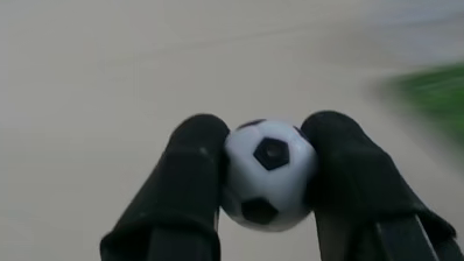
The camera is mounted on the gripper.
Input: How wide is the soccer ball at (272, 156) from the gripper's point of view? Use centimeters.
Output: 1.4 cm
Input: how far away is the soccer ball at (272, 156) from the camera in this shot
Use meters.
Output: 0.081 m
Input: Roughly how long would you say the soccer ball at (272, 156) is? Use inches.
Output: 0.8 in
